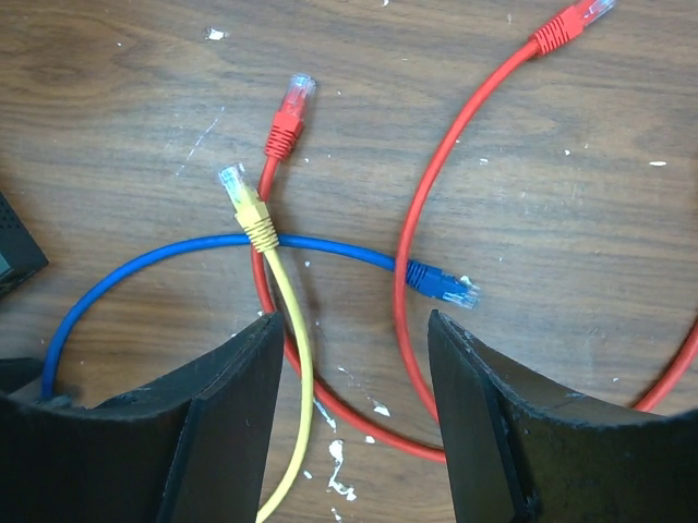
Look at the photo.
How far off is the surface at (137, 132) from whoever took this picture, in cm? 23.0 centimeters
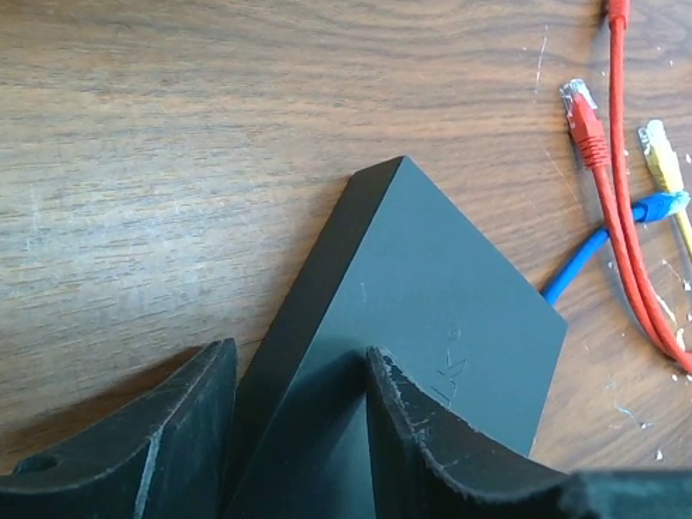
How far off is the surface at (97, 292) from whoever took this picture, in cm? 13.4 centimeters
